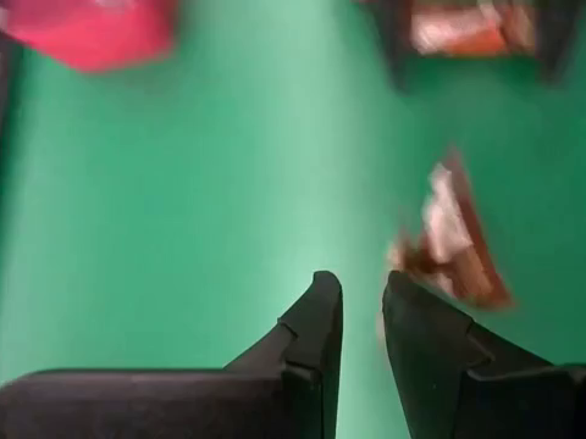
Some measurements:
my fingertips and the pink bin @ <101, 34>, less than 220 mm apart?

nope

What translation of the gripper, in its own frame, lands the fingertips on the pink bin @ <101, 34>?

211 mm left, 95 mm up and 293 mm forward

